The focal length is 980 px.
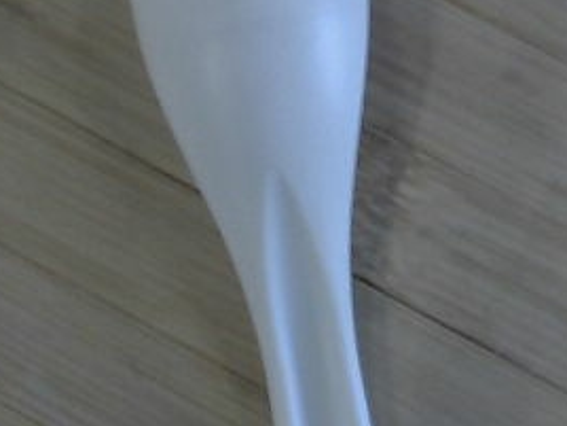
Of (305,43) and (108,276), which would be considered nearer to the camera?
(305,43)

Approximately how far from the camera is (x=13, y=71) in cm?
16.3

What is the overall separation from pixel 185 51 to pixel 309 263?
0.121ft

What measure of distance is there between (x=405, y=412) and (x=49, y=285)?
62 mm

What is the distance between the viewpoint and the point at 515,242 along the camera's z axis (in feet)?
0.53

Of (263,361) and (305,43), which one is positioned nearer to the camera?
(305,43)

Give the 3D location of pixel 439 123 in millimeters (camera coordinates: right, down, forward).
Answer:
(25, -14, 160)

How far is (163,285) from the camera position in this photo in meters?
0.16

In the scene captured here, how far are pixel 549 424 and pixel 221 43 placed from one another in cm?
8.1

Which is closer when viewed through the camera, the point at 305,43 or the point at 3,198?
the point at 305,43

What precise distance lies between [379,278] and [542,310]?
27 mm

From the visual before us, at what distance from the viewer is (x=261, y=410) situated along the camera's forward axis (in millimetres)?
165

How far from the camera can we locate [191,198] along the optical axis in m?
0.16

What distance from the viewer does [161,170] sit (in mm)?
163

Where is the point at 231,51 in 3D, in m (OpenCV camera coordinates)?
(-0.008, -0.024, 0.143)

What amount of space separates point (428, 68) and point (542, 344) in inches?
1.89

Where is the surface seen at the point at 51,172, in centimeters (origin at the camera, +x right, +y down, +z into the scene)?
(-3.9, -0.7, 16.4)

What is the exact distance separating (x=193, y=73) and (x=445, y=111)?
0.139 ft

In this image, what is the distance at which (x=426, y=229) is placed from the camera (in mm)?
161

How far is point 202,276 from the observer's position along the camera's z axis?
0.16 m

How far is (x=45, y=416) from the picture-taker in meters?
0.17
